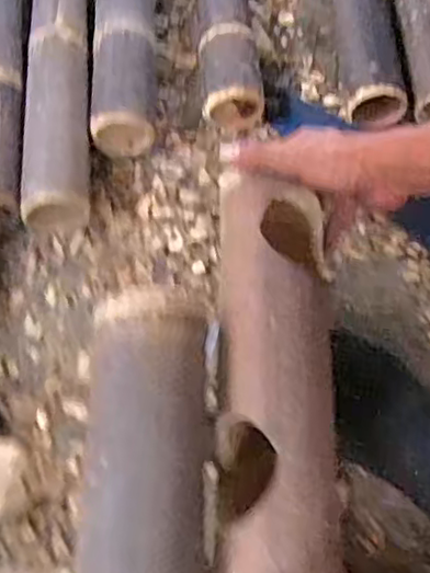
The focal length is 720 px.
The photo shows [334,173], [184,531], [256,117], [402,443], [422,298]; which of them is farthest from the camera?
[256,117]

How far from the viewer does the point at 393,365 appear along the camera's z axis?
619 millimetres

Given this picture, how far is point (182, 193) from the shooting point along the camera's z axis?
0.704 meters

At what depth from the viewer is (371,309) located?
0.639 meters

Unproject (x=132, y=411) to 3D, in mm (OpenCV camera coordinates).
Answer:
(-51, 76, 471)

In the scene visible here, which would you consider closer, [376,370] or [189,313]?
[189,313]

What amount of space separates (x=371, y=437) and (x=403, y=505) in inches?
2.14

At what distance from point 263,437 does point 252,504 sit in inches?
1.58

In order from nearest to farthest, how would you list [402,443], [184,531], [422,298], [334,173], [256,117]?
[184,531], [334,173], [402,443], [422,298], [256,117]

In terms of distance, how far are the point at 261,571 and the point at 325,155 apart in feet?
0.915

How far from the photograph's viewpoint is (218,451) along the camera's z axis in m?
0.476

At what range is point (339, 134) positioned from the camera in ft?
1.752

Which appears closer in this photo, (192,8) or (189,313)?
(189,313)

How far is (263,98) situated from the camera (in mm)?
728

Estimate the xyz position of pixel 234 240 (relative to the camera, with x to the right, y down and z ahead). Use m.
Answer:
(0.015, -0.036, 0.541)

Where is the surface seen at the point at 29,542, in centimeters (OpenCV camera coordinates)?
(-13.6, 18.6, 57.9)

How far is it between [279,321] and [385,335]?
0.517ft

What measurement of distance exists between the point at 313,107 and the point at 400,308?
0.249 metres

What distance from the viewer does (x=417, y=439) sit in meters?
0.591

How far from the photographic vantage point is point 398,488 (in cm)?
57.1

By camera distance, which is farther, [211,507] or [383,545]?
[383,545]

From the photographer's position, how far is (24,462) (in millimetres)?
595

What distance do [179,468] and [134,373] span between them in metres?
0.064
